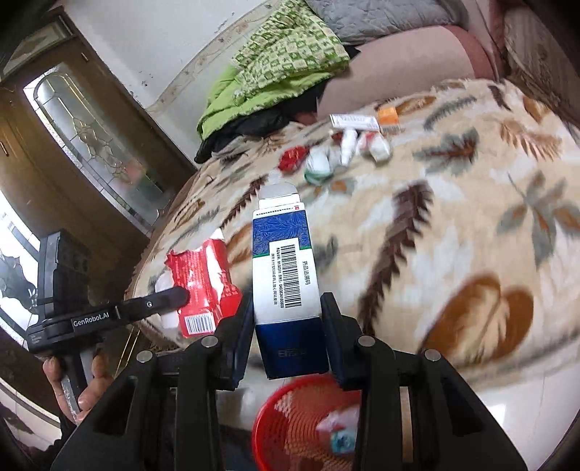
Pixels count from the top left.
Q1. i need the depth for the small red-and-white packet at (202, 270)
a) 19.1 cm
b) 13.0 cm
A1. a

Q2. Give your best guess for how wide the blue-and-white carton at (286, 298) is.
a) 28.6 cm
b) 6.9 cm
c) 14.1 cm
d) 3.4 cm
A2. d

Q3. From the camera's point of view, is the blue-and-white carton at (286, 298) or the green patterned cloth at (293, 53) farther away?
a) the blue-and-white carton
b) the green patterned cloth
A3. b

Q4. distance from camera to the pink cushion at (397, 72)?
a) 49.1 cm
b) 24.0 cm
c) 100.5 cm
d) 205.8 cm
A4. a

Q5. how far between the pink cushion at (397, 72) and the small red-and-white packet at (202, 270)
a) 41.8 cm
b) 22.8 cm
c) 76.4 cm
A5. c

